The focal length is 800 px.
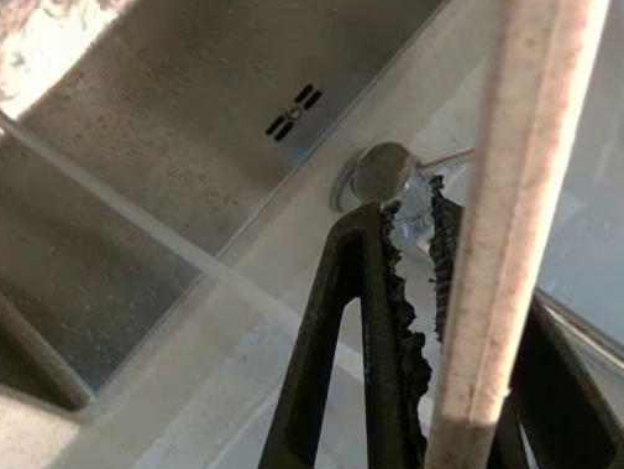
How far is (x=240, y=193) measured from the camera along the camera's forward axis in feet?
1.843

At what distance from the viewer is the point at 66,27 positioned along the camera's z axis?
0.591 m

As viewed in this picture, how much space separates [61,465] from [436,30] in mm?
405

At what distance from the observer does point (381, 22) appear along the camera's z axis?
611mm

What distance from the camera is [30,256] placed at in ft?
1.825

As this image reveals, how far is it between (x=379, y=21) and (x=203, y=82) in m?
0.142

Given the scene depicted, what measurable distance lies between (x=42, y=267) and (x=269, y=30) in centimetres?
24.2

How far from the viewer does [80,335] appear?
0.536 m

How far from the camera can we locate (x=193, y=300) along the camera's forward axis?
0.536 m

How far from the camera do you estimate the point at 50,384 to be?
19.95 inches

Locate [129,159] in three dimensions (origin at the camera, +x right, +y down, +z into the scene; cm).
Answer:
(-13.0, -5.3, 57.6)

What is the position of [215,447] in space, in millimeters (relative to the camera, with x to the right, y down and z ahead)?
(-75, 168, 626)

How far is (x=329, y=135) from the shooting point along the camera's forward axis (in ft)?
1.888

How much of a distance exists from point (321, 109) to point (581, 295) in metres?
0.266

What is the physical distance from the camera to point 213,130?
58.1 centimetres

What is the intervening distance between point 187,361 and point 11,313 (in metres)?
0.122

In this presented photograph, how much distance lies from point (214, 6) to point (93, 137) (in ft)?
0.455

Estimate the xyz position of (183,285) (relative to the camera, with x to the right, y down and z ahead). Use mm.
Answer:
(-86, 35, 540)
